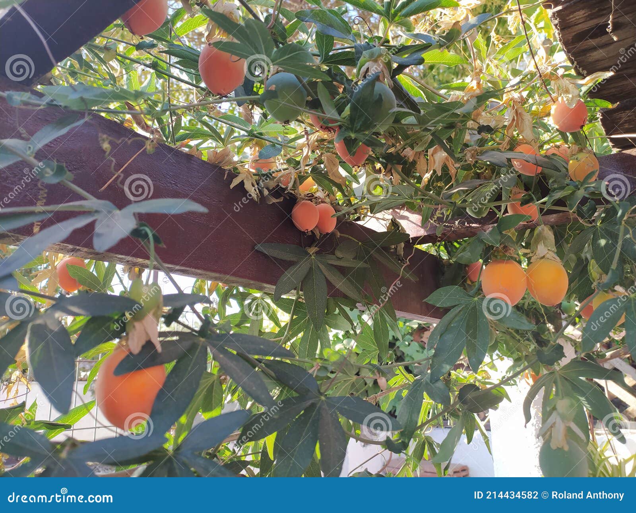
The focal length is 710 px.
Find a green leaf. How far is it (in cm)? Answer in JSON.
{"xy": [179, 389], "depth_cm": 48.9}
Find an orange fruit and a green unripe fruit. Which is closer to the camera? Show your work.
Orange fruit: pixel (127, 391), depth: about 47.9 cm
Green unripe fruit: pixel (384, 107), depth: about 61.5 cm
Depths: 47.9 < 61.5
Closer to the camera: orange fruit
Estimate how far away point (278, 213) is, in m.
0.840
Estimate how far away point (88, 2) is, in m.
0.553
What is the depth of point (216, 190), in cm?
74.6
